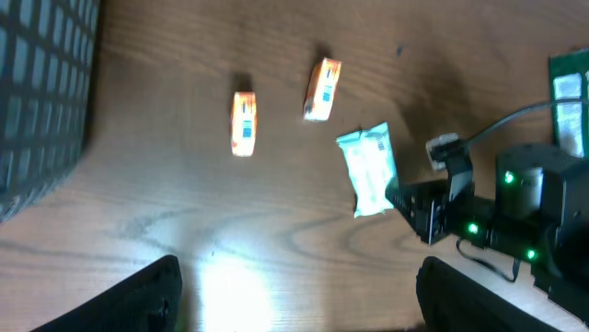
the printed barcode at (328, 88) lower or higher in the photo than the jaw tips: Higher.
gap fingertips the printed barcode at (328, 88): 0.323m.
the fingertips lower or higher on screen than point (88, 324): Higher.
